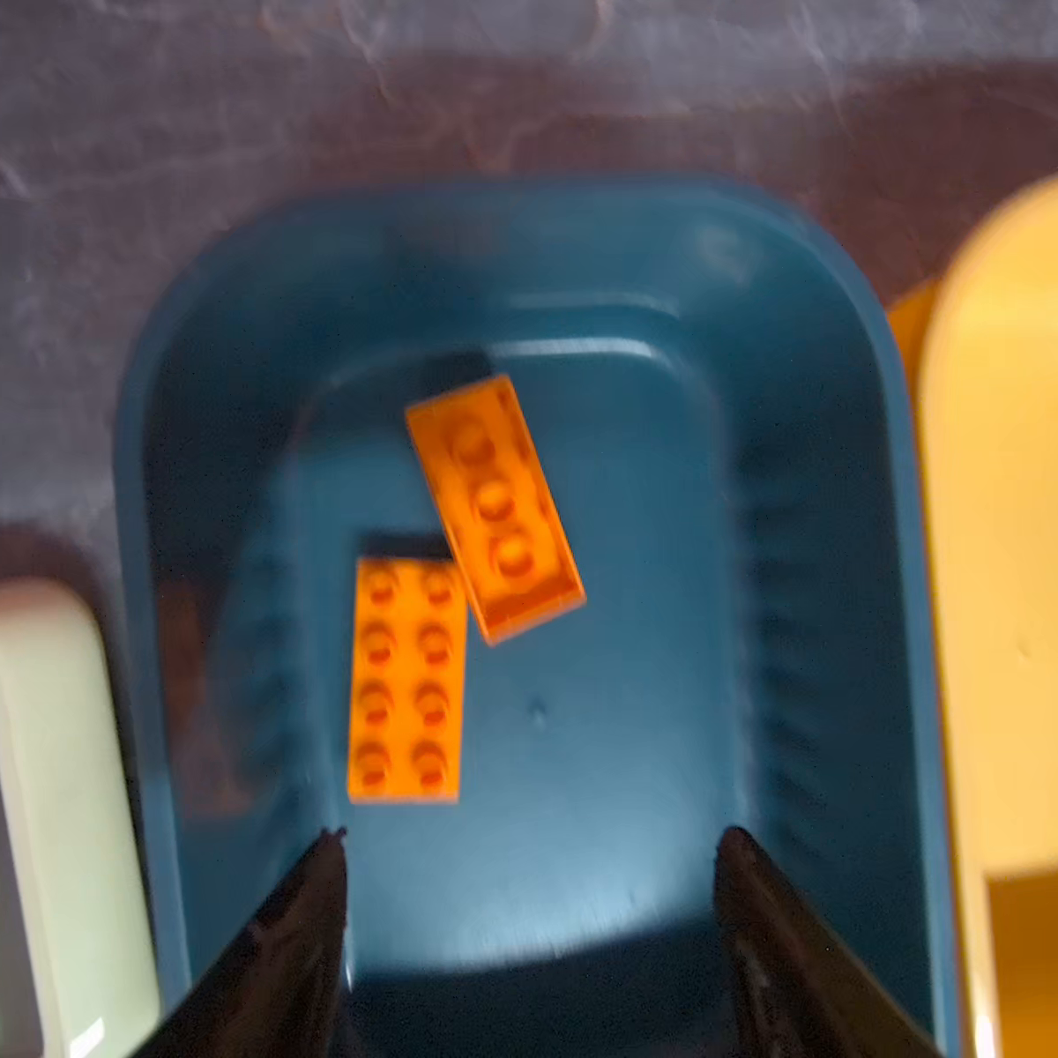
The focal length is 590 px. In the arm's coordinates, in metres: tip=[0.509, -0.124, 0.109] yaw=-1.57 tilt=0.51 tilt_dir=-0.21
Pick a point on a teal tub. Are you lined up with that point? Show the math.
Teal tub: pixel (835, 478)
Spot straight below the gripper: (497, 706)
Offset right in the image ≈ 0.080 m
Offset up in the image ≈ 0.063 m
Image right, in the arm's axes = (cos(yaw), sin(yaw)) = (cos(-1.57), sin(-1.57)) = (0.001, -1.000)
Image up, in the arm's axes = (-sin(yaw), cos(yaw)) = (1.000, 0.001)
Move = offset right × image right + offset up × image up = 0.080 × (0.001, -1.000) + 0.063 × (1.000, 0.001) = (0.063, -0.080) m
Goal = tip + move = (0.509, -0.124) + (0.063, -0.080) = (0.572, -0.204) m
Distance to move = √(0.063² + (-0.080)²) = 0.102 m
Lined up (within 0.02 m)? 0.102 ≥ 0.02, so no
